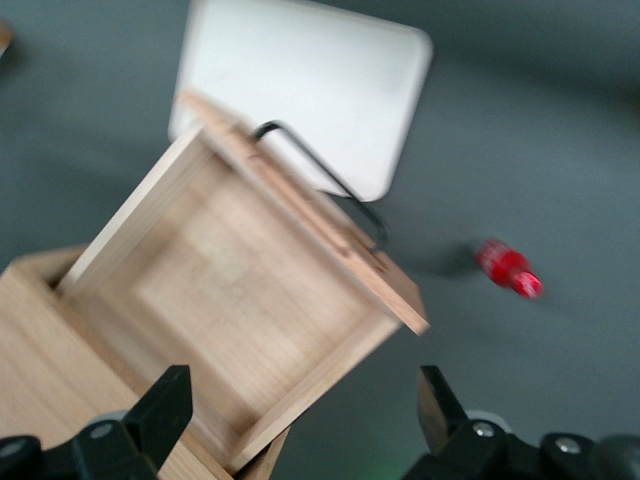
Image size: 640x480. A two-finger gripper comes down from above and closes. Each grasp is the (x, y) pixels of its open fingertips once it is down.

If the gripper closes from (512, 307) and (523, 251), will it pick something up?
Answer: Yes

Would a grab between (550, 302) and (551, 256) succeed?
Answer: No

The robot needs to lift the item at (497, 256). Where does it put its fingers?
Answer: [[502, 298], [532, 258]]

